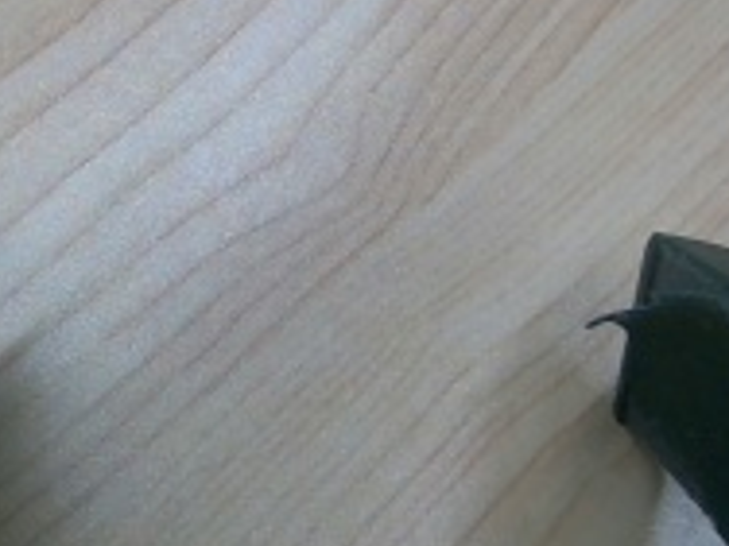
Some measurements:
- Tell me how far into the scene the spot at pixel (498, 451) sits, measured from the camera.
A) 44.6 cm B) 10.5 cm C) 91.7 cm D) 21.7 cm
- B)
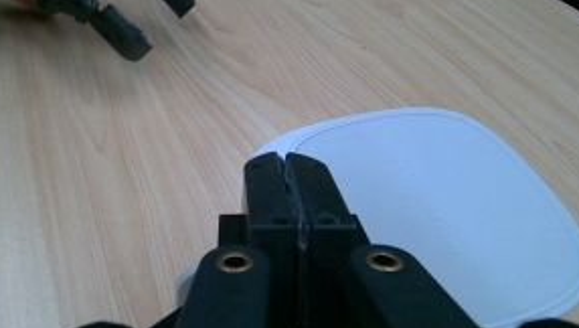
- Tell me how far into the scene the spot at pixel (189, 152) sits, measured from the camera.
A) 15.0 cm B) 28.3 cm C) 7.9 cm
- B)
